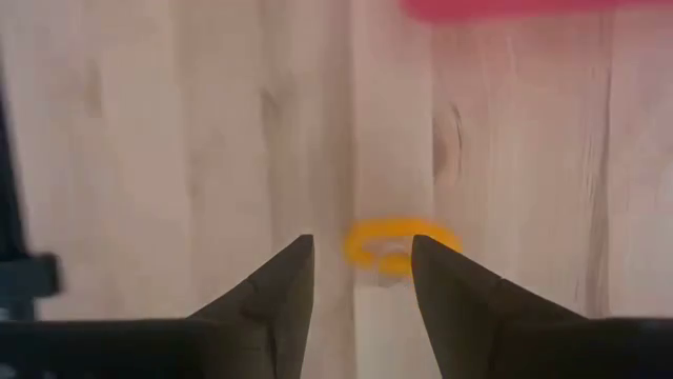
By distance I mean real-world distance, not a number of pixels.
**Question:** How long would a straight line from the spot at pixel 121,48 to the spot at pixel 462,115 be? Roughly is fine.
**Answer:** approximately 199 mm

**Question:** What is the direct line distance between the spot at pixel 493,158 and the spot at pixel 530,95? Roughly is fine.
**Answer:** approximately 39 mm

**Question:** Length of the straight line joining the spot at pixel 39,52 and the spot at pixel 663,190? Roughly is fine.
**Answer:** approximately 371 mm

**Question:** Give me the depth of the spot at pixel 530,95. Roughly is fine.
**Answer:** approximately 185 mm

